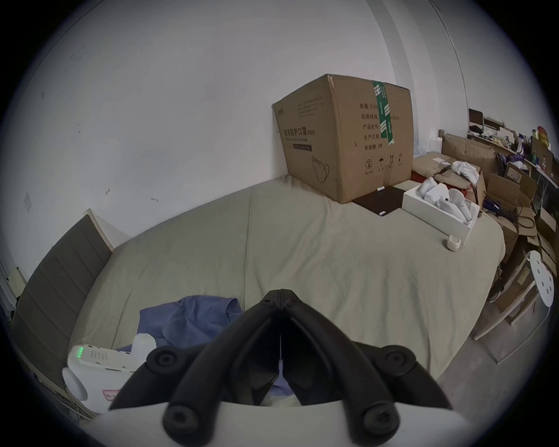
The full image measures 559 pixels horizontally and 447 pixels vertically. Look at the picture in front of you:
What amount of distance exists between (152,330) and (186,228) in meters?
0.55

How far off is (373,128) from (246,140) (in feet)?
2.39

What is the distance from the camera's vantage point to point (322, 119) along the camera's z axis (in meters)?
0.53

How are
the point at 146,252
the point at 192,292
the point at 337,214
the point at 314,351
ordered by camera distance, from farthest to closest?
the point at 146,252, the point at 337,214, the point at 192,292, the point at 314,351

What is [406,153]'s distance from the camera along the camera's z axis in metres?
0.61

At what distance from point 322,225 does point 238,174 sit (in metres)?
0.71

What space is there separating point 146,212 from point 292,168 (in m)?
1.03

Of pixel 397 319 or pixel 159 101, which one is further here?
pixel 159 101

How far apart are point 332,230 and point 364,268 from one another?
172mm

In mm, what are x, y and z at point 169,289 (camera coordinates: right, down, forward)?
(-345, 207, 420)

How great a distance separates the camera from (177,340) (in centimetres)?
25.5

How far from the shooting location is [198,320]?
1.050 ft

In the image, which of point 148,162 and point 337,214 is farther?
point 148,162

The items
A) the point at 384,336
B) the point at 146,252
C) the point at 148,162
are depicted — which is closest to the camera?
the point at 384,336

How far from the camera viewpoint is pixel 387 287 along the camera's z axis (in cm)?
29.2

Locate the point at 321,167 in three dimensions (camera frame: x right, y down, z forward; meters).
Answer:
(0.186, -0.247, 0.682)

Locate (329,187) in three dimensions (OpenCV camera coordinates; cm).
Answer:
(21.7, -15.8, 68.3)

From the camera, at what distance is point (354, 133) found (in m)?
0.50

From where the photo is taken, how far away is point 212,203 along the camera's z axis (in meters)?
0.97

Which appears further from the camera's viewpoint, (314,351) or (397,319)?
(397,319)

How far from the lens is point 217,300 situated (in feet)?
1.16

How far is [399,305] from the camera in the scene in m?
0.25

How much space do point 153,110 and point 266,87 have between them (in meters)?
0.72
